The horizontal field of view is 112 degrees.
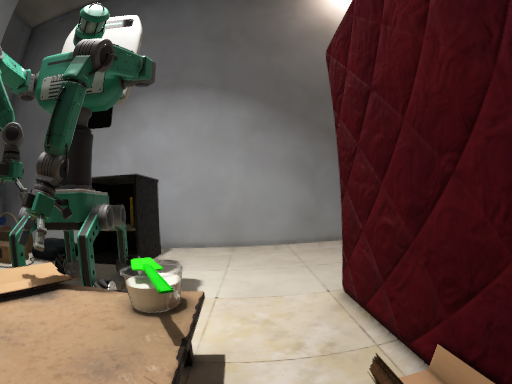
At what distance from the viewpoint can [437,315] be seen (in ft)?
1.120

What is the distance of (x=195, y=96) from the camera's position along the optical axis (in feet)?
6.634

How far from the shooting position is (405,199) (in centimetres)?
46.8

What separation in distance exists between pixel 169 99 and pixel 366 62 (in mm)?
1816

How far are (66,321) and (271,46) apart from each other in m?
2.340

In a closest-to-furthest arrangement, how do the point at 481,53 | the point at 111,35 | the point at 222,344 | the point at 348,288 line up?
the point at 481,53
the point at 222,344
the point at 348,288
the point at 111,35

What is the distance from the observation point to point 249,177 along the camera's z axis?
2002 mm

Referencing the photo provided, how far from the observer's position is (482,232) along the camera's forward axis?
0.856 feet

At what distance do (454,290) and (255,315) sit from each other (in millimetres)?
547

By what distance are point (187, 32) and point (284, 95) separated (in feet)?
3.615

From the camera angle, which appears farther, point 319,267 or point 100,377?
point 319,267

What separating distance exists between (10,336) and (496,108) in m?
0.719

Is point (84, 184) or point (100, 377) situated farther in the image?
point (84, 184)

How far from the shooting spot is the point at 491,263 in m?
0.238

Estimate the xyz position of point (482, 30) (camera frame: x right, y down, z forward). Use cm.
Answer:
(30.1, -21.5, 20.5)

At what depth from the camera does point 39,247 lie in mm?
429

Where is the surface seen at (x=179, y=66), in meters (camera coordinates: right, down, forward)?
(-0.666, -1.092, 2.032)

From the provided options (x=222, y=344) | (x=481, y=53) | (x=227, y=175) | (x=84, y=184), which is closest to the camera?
(x=481, y=53)

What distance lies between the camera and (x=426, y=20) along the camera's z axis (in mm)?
314

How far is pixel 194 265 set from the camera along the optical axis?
1.372m

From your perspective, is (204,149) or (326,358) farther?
(204,149)

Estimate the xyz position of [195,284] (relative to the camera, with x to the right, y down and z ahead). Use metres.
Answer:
(-0.252, 0.385, 1.024)

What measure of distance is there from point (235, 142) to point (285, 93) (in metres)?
0.585
